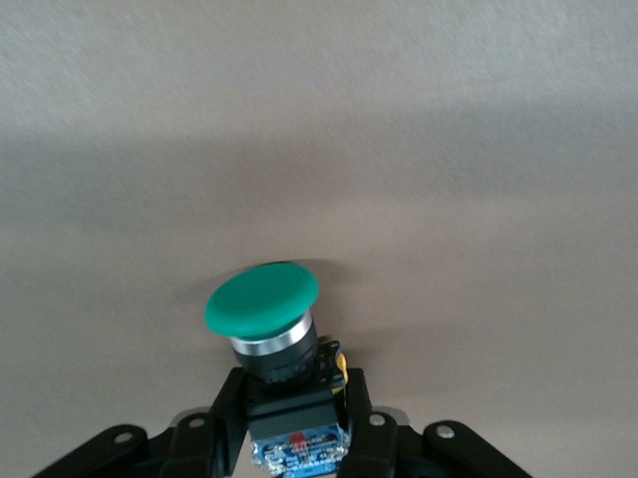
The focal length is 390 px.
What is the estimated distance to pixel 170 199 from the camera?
133mm

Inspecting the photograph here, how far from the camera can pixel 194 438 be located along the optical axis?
107mm

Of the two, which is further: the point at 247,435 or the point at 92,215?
the point at 247,435

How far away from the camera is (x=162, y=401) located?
0.528 feet

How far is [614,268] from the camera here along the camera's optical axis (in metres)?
0.154

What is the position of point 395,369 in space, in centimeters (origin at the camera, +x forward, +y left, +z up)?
(16.4, -3.1, -5.4)

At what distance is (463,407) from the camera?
0.173 m

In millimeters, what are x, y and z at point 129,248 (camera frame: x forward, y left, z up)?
(138, 69, -2)

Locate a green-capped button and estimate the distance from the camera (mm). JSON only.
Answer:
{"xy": [261, 300], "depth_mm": 120}

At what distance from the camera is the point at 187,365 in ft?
0.511

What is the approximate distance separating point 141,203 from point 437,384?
0.140 meters

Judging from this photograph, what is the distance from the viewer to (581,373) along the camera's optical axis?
17.1 centimetres

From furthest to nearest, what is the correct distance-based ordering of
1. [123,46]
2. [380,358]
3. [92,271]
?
[380,358], [92,271], [123,46]

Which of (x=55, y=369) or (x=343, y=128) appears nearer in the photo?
(x=343, y=128)

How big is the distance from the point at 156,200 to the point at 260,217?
36mm

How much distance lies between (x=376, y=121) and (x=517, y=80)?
0.049 metres

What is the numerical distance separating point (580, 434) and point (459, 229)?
12.7cm

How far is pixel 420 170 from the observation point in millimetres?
136
